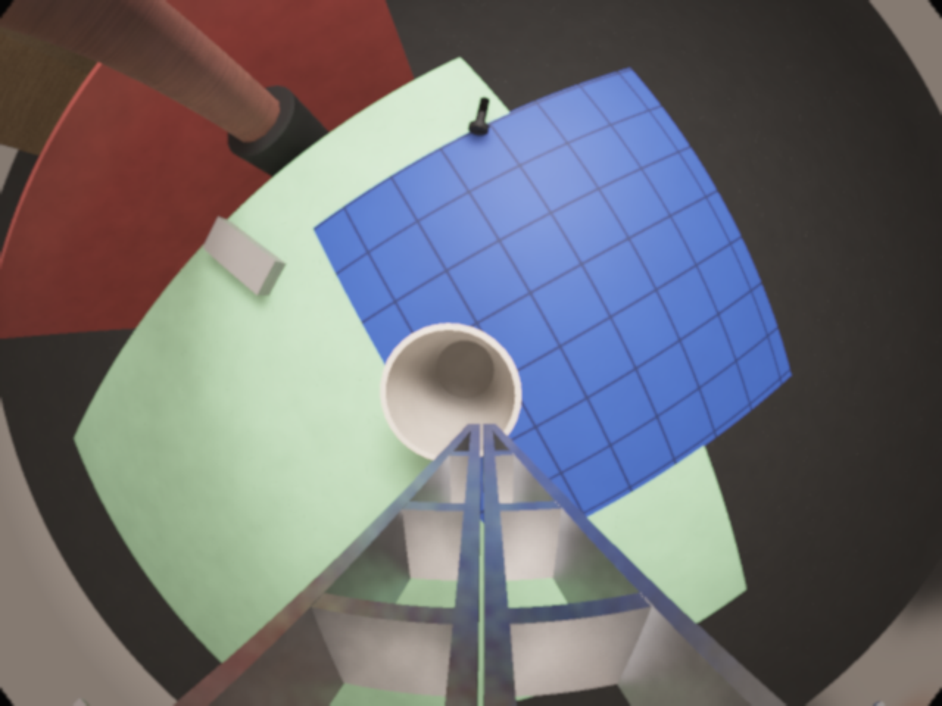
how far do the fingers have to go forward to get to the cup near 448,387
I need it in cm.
16.9cm
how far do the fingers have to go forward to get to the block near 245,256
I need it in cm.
16.5cm
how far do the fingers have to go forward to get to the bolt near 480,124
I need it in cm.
16.2cm
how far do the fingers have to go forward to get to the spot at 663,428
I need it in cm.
16.4cm
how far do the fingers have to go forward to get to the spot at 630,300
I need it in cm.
17.0cm
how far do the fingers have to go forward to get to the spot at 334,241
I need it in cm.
18.2cm
